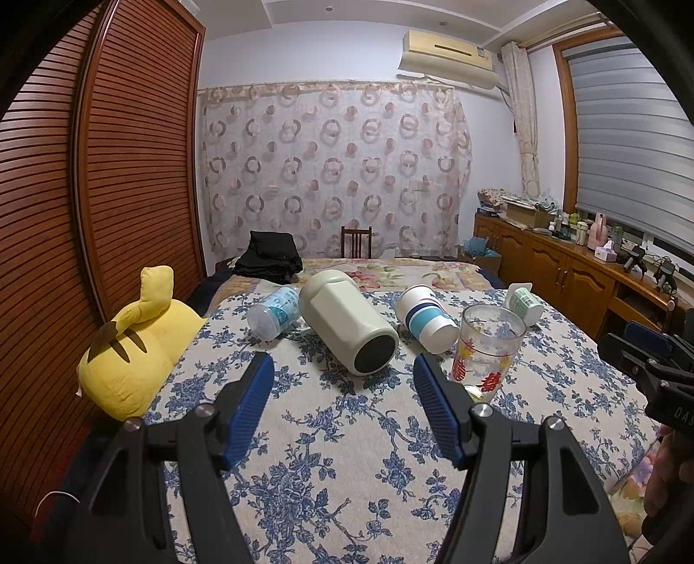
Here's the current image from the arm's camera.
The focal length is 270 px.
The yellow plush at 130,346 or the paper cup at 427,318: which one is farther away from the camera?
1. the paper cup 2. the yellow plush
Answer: 2
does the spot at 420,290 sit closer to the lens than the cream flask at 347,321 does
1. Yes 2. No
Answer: 2
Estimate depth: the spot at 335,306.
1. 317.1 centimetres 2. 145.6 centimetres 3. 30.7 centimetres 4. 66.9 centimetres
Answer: 3
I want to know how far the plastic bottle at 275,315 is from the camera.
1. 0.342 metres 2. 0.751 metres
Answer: 1
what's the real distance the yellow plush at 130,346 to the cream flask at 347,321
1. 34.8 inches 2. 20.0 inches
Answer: 2
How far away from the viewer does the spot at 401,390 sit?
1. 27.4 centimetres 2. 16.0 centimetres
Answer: 1
